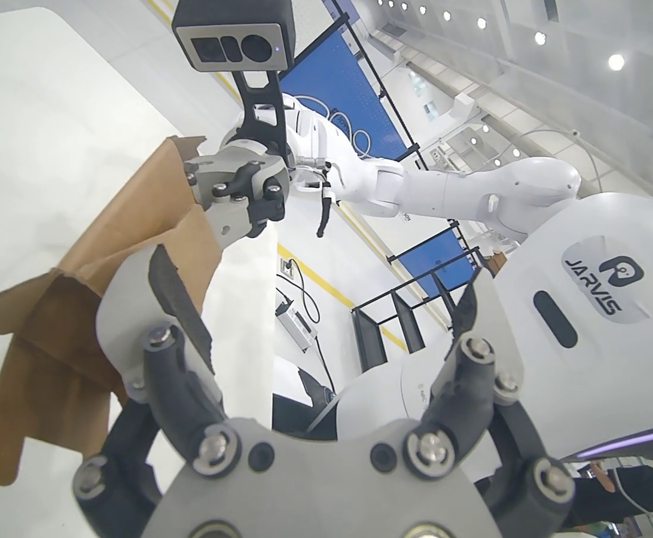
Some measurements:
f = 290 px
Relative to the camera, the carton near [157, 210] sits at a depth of 12 cm.
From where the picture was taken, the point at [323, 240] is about 265 cm away.
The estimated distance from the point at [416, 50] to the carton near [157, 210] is 657 cm.
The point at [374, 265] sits 348 cm from the camera.
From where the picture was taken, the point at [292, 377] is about 90 cm away.
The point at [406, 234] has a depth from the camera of 389 cm.
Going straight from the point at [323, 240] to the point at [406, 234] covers 168 cm.
